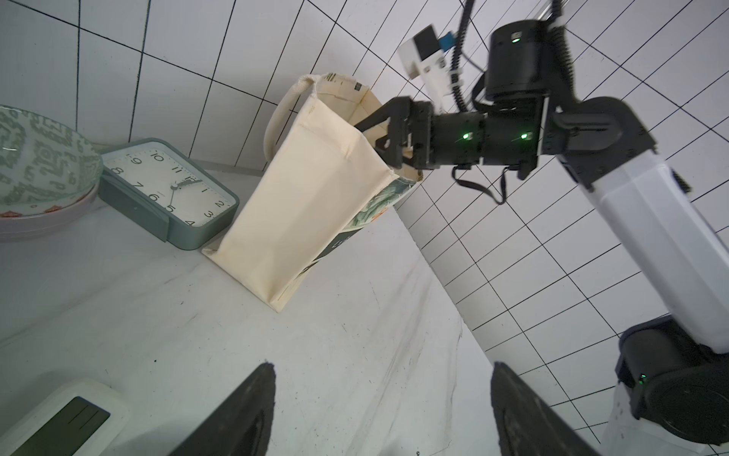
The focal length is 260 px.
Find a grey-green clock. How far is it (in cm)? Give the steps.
Pixel: (153, 184)
Edges: (139, 225), (186, 157)
Span in the image = √((186 − 139)² + (225 − 157)²) = 83 px
Real span ≈ 10.9 cm
Distance = focal length × real span ÷ span in the image = 260 × 10.9 ÷ 83 = 34.1 cm
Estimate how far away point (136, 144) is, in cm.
34.4
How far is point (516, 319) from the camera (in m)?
0.665
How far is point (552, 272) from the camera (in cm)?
61.6
